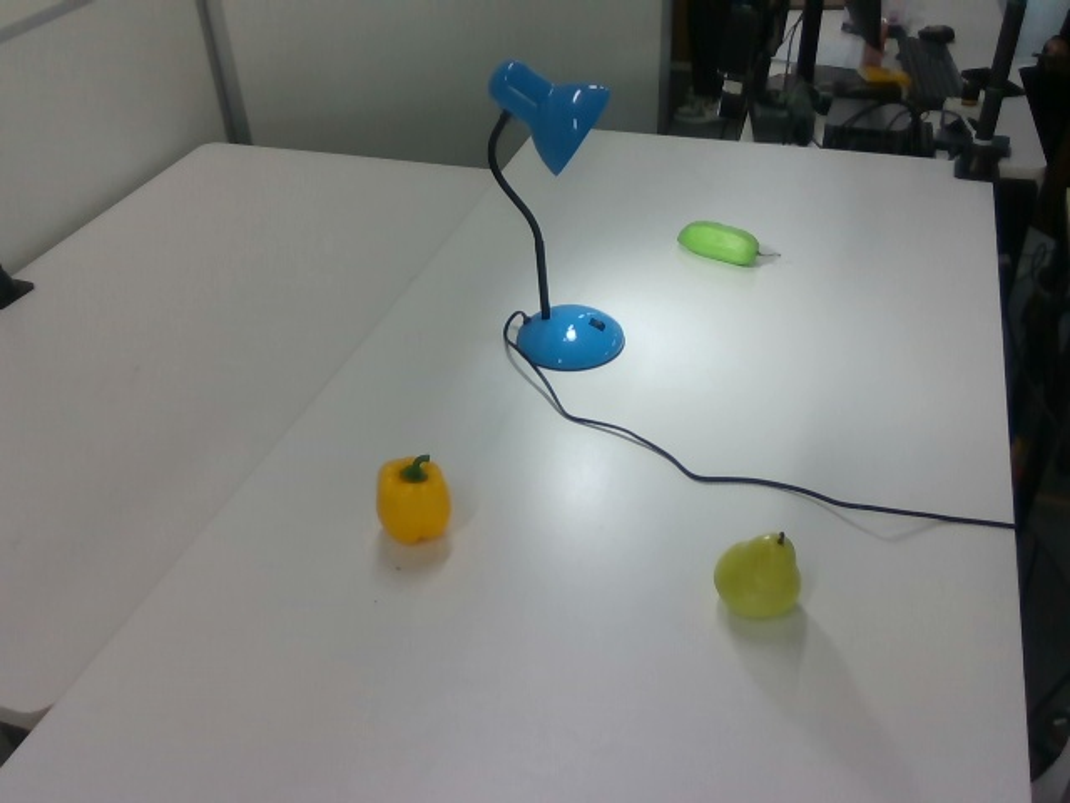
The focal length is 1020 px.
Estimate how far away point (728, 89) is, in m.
0.95
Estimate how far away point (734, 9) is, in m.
0.91
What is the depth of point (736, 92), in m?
0.95
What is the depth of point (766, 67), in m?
1.03
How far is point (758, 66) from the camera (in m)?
1.03
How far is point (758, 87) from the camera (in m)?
1.04
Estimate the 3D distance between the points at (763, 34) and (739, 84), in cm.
5.0
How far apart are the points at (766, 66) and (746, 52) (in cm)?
12.1
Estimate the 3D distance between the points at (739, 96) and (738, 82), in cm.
1.6
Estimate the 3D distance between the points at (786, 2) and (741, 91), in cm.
12.4
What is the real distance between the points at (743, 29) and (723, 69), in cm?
3.8
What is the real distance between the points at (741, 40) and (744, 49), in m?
0.008
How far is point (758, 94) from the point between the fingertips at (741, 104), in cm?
4.4
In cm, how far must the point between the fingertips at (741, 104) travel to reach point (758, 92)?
4.4
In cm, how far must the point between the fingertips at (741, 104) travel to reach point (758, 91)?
4.4
